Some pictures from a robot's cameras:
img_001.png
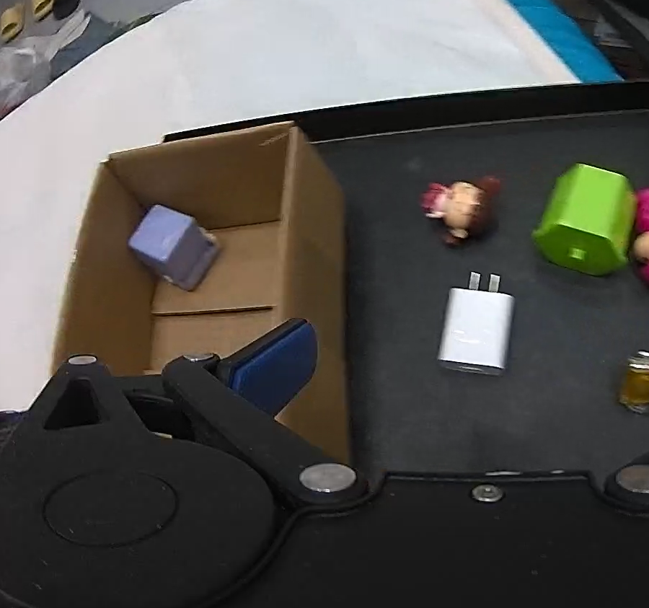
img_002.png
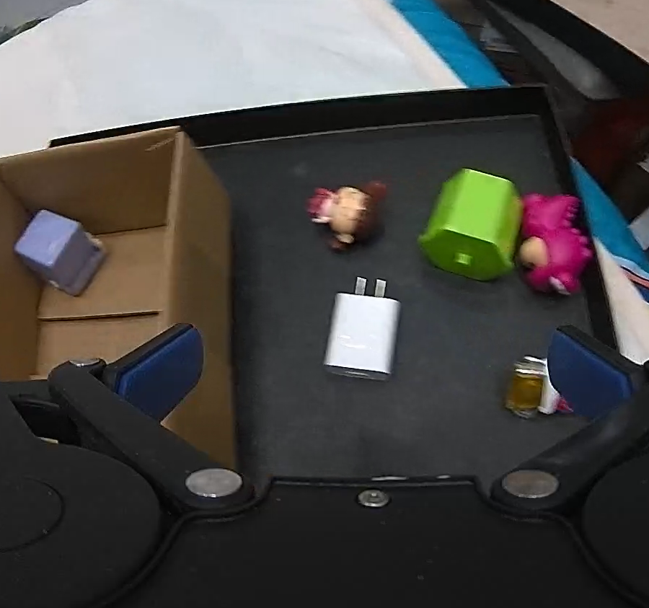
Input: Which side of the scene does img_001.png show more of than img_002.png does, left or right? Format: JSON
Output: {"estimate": "left"}
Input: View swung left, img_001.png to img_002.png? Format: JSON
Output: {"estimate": "no"}
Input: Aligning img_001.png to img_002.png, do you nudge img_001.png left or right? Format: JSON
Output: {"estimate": "left"}
